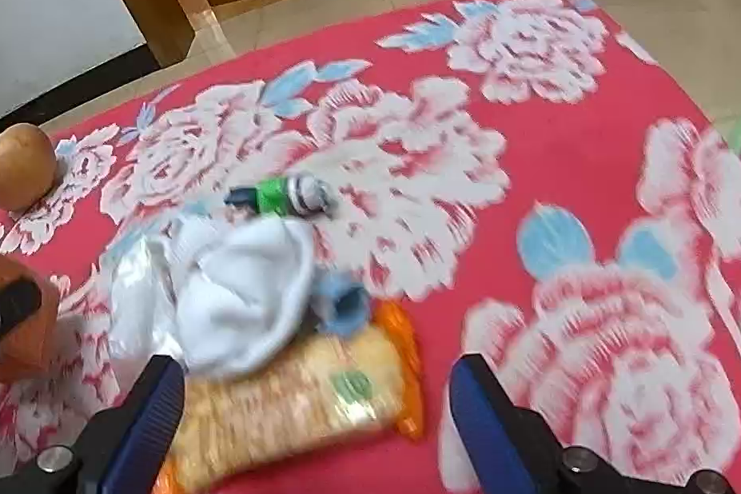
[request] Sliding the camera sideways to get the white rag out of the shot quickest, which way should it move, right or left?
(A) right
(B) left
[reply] (A)
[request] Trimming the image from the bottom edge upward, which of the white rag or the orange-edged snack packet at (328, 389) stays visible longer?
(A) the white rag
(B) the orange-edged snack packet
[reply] (A)
